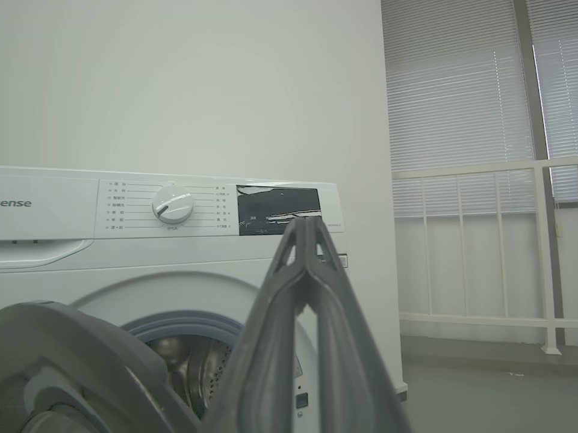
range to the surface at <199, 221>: 0.46 meters
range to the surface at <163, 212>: 0.44 meters
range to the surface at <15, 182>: 0.39 meters
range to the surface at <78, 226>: 0.40 meters
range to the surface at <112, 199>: 0.42 meters
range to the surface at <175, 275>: 0.44 meters
